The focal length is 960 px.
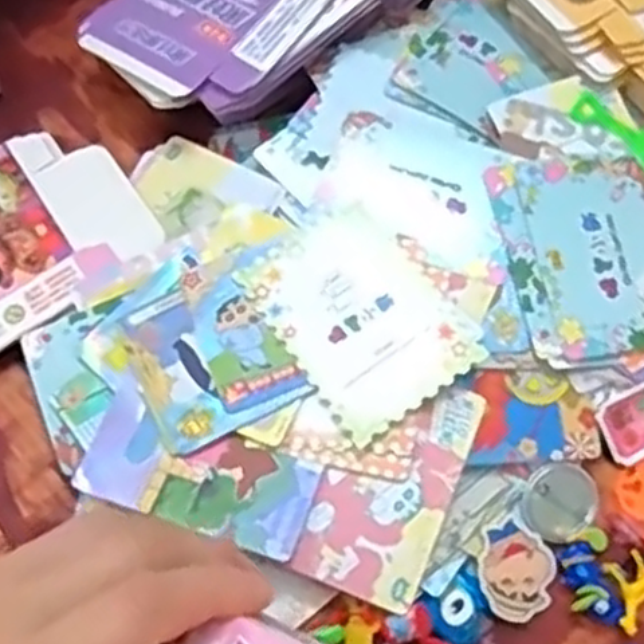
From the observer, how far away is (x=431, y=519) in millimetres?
360

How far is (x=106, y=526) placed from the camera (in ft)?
0.99

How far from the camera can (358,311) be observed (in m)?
0.38

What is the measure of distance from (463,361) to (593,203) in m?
0.10

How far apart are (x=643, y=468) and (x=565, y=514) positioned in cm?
3.7

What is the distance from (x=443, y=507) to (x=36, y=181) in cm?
22.1

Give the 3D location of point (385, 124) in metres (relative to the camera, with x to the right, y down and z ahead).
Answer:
(0.028, -0.087, 0.417)

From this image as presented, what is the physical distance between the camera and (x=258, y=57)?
414mm

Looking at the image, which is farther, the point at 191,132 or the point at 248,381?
the point at 191,132

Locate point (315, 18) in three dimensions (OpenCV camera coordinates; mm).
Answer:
(-3, -134, 418)

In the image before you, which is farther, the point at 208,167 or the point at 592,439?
the point at 208,167

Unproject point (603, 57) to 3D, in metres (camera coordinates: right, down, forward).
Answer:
(0.127, -0.120, 0.422)

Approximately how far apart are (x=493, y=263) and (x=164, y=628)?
19.7 cm

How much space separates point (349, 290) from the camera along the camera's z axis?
38.4 centimetres

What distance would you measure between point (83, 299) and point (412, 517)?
159 millimetres

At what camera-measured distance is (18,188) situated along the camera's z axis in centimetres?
41.9

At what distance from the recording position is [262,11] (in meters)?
0.42

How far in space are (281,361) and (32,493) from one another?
110 mm

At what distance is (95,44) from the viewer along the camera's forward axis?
1.390 feet

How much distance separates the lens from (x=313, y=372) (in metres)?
0.37

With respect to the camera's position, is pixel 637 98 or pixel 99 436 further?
pixel 637 98
